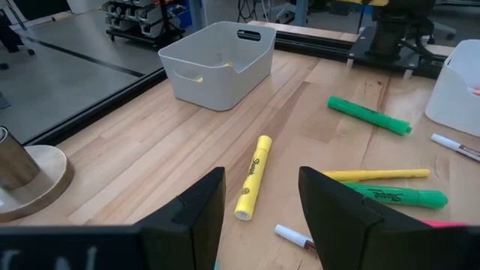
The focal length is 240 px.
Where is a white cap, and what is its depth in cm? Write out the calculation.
Position in the image: (283, 232)
Edge pixels: (275, 227), (305, 242)
Apparent size = sqrt((305 - 275)^2 + (242 - 227)^2) = 34 px
True size: about 3.0 cm
Distance = focal length * true size / apparent size = 240 * 3.0 / 34 = 21.2 cm
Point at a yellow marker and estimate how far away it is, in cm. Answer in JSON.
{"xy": [247, 199], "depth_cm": 25.2}
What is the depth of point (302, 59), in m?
0.54
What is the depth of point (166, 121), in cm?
38.9
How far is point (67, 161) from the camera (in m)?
0.30
